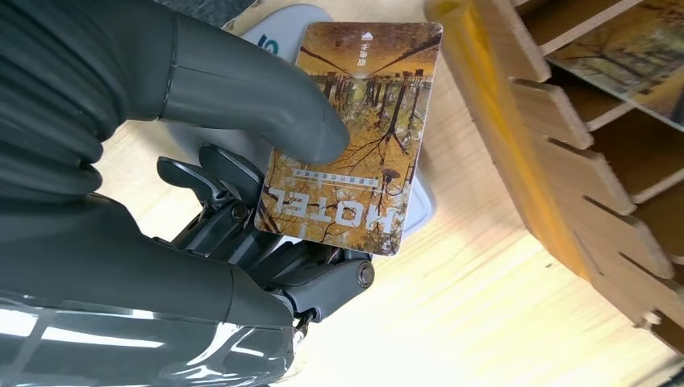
(1) Which one is less deep in the scene, pixel (x=472, y=156) or pixel (x=450, y=310)?
A) pixel (x=450, y=310) B) pixel (x=472, y=156)
Solution: B
(2) please estimate depth for pixel (x=501, y=347)
A) 36.8cm B) 26.2cm
Solution: B
(3) Quick one: depth of pixel (x=432, y=128)?
A) 19.5cm B) 12.7cm C) 8.3cm
Solution: A
